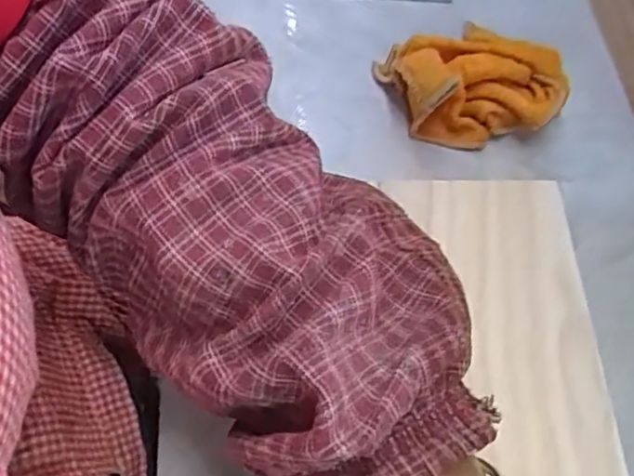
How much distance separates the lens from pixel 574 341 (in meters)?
0.25

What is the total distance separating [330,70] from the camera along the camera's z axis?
1.339 ft

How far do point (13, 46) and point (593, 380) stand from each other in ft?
0.80

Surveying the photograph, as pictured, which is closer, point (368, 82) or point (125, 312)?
point (125, 312)

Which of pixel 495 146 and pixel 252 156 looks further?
pixel 495 146

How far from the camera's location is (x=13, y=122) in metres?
0.18

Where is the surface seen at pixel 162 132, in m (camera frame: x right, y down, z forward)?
(-0.049, -0.033, 0.188)

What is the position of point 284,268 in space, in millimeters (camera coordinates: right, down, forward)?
(-9, 9, 173)

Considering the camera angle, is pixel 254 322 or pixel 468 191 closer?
pixel 254 322

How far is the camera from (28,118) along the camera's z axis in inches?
7.12

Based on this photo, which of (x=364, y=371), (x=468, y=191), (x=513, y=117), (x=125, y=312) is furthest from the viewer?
(x=513, y=117)

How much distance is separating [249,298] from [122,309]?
169 millimetres

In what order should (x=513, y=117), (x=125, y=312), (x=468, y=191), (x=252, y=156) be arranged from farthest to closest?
(x=513, y=117) → (x=125, y=312) → (x=468, y=191) → (x=252, y=156)

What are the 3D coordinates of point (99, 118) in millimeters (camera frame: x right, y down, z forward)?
(-67, -37, 183)

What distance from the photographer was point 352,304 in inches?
6.82

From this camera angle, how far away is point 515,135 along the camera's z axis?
387 mm

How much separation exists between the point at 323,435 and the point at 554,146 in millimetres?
311

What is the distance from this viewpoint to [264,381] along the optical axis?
16.4 centimetres

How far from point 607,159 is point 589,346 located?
18.9 cm

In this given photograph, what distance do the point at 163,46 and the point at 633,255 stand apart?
29.0cm

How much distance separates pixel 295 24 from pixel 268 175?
0.880 feet

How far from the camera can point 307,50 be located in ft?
1.36

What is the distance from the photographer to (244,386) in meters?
0.17
